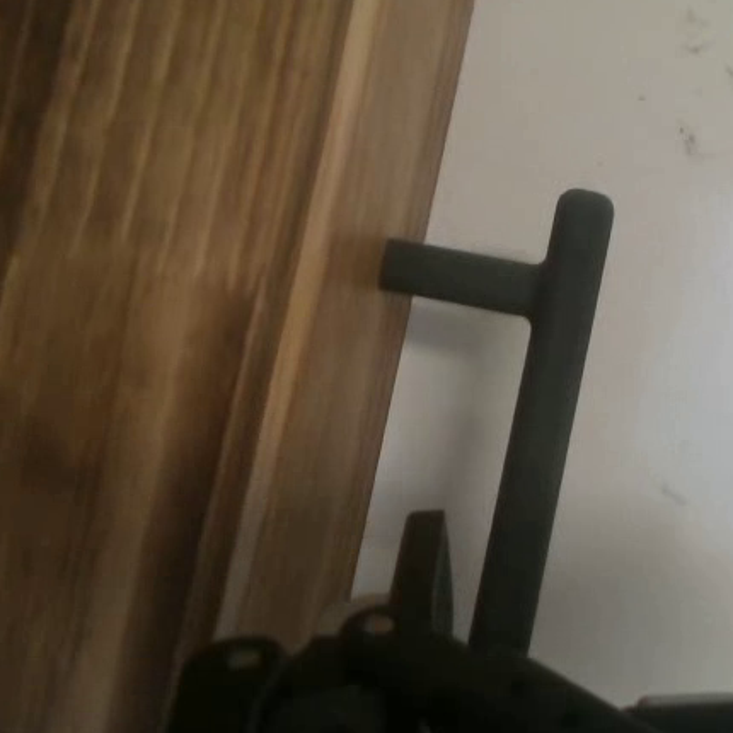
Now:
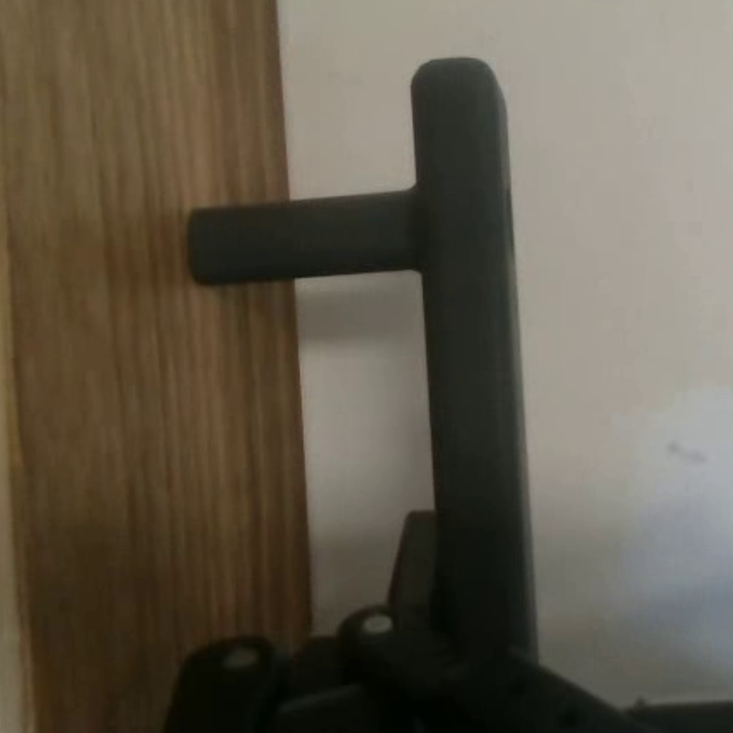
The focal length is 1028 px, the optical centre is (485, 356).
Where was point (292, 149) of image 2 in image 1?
[443, 207]
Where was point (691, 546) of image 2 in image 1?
[661, 564]
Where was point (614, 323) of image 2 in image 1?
[646, 392]
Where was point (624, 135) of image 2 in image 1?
[685, 262]
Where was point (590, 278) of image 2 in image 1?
[637, 356]
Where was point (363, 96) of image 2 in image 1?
[505, 184]
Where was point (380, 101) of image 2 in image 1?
[517, 191]
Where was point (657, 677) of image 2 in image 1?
[614, 652]
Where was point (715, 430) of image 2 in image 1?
[698, 485]
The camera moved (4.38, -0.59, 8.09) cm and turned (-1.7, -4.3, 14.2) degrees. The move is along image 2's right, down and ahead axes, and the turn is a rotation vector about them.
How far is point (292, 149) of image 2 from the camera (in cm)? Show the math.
Match in image 1: (443, 207)
Lens distortion: small
Without the rotation = (443, 207) rotated by (1.7, 4.3, -14.2) degrees = (480, 182)
Shift in x = 480 − 292 = 188 px
Pixels from centre = 480 − 485 = -5 px
Depth = (focal length × move right − pixels from centre × move ahead) ÷ shift = (1028 × 4.38 − (-5) × 8.09) ÷ 188 = (4502.64 − (-40.45)) ÷ 188 = 4543.09 ÷ 188 = 24.2 cm
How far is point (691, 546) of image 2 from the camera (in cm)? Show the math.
Match in image 1: (661, 564)
Lens distortion: small
Without the rotation = (661, 564) rotated by (1.7, 4.3, -14.2) degrees = (783, 476)
Shift in x = 783 − 691 = 92 px
Pixels from centre = 783 − 485 = 298 px
Depth = (focal length × move right − pixels from centre × move ahead) ÷ shift = (1028 × 4.38 − 298 × 8.09) ÷ 92 = (4502.64 − 2410.82) ÷ 92 = 2091.82 ÷ 92 = 22.7 cm
